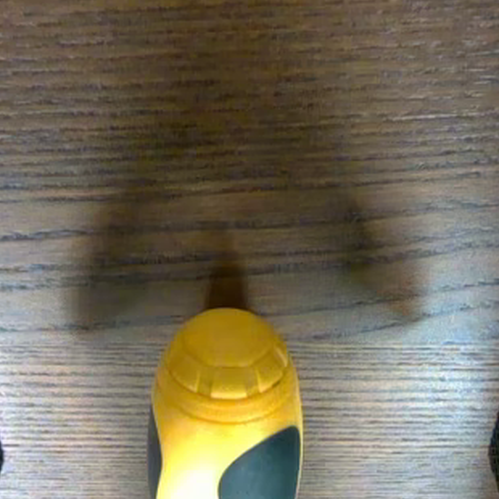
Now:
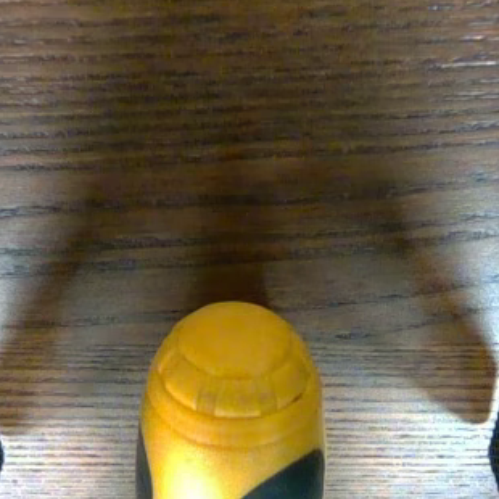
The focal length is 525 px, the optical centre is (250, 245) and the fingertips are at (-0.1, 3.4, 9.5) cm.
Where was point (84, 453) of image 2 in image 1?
[101, 436]
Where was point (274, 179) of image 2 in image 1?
[259, 208]
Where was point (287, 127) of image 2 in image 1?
[269, 167]
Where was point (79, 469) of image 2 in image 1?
[97, 450]
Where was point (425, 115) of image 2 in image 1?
[381, 157]
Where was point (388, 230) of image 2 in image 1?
[354, 249]
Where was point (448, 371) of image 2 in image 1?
[408, 365]
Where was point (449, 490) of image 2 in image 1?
[413, 469]
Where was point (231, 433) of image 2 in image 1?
[224, 411]
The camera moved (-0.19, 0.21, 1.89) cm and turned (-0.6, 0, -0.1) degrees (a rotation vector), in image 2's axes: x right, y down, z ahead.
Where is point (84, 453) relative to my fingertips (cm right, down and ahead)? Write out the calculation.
In image 1: (101, 436)
Lens distortion: small
Corrected for the turn = (101, 436) rotated by (0.6, 0, 0.1) degrees = (101, 430)
Parallax in y = 430 - 453 = -23 px
Pixels from centre = 430 - 245 = 185 px
Depth = (focal length × move down - pixels from centre × move ahead) / parallax = (525 × 0.21 - 185 × 1.89) / (-23) = (110.25 - 349.65) / (-23) = -239.4 / (-23) = 10.4 cm
Right of the camera = (x - centre x) × depth / focal length = (84 - 250) × 10.4 / 525 = -3.3 cm
Down from the camera = (y - centre y) × depth / focal length = (453 - 245) × 10.4 / 525 = 4.1 cm
From the fingertips = (right, down, depth) - fingertips = (-3.3, 4.1, 10.4) - (-0.1, 3.4, 9.5) = (-3.2, 0.7, 0.9) cm
Between the fingers? maybe
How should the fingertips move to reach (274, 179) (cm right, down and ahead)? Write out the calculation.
In image 1: (259, 208)
Lens distortion: small
Corrected for the turn = (259, 208) rotated by (0.6, 0, 0.1) degrees = (259, 202)
Parallax in y = 202 - 179 = 23 px
Pixels from centre = 202 - 245 = -43 px
Depth = (focal length × move down - pixels from centre × move ahead) / parallax = (525 × 0.21 - (-43) × 1.89) / 23 = (110.25 - (-81.27)) / 23 = 191.52 / 23 = 8.3 cm
Right of the camera = (x - centre x) × depth / focal length = (274 - 250) × 8.3 / 525 = 0.4 cm
Down from the camera = (y - centre y) × depth / focal length = (179 - 245) × 8.3 / 525 = -1.0 cm
From the fingertips = (right, down, depth) - fingertips = (0.4, -1.0, 8.3) - (-0.1, 3.4, 9.5) = (0.5, -4.4, -1.2) cm
Between the fingers? no
